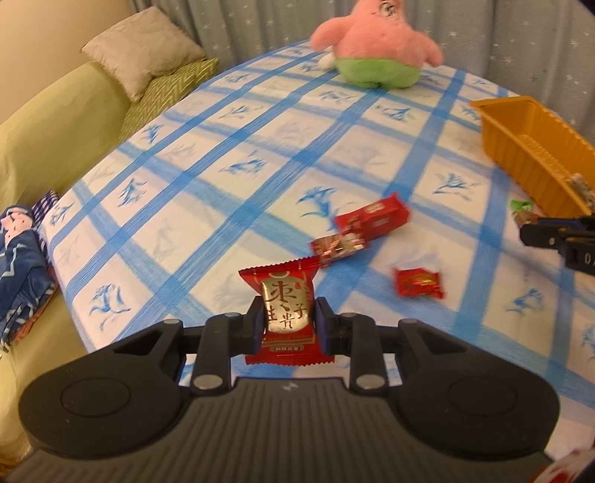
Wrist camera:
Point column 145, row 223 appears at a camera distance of twelve inches.
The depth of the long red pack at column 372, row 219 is nine inches.
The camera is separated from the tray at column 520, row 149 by nine inches.
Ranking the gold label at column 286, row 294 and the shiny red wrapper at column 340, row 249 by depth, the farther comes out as the shiny red wrapper.
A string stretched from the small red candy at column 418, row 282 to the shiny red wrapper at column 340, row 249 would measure three inches.
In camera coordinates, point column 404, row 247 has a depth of nine inches.
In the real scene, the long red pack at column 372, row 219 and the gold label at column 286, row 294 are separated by five inches, point to point.
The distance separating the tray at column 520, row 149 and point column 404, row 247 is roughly eight inches.
